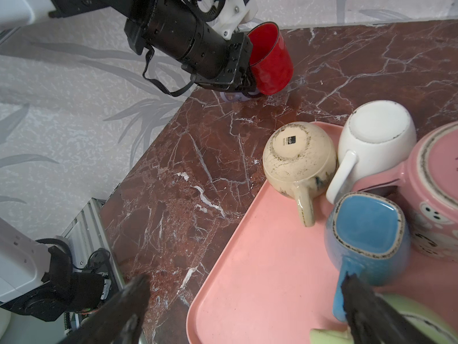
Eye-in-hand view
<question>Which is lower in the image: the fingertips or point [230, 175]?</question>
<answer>The fingertips are lower in the image.</answer>
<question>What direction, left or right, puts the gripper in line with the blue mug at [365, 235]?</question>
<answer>Right!</answer>
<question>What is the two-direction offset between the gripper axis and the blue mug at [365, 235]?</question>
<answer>It's 10.2cm right and 2.6cm down.</answer>
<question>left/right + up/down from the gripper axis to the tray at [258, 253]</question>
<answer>Shift 2.6cm right and 14.9cm down.</answer>
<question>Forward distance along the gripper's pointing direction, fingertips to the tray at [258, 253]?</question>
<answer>15.3cm along the approach axis.</answer>
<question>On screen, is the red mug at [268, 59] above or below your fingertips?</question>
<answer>In the 2D image, the red mug at [268, 59] is above the fingertips.</answer>
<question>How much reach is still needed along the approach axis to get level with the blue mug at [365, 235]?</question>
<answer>5.8cm.</answer>
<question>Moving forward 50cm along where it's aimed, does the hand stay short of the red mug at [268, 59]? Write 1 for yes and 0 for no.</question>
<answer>0</answer>
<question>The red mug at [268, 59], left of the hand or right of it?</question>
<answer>Right, that's it.</answer>
